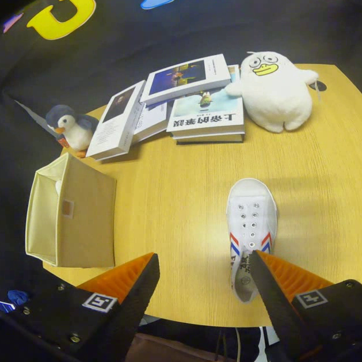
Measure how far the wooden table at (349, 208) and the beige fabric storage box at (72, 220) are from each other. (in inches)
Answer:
22.1 in
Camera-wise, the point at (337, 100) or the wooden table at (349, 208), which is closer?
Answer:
the wooden table at (349, 208)
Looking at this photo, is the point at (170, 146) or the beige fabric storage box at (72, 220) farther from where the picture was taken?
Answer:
the point at (170, 146)
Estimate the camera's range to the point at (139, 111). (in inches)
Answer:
19.9 in
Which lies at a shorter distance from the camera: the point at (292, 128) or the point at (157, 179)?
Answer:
the point at (292, 128)
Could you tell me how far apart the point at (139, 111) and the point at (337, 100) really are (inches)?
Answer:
22.8 in
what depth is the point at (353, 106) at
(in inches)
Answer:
12.6 in
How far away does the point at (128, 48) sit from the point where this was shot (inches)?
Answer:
20.4 in
